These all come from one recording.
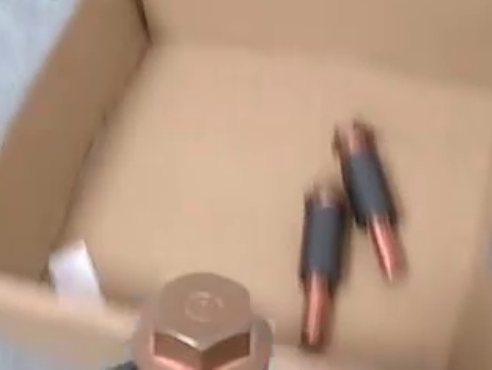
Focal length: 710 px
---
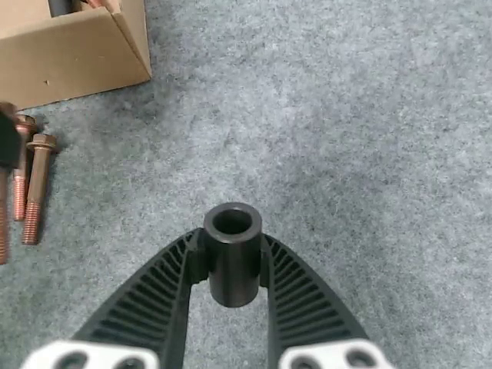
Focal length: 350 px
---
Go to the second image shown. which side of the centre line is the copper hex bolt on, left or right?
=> left
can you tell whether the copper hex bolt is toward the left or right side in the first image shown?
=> right
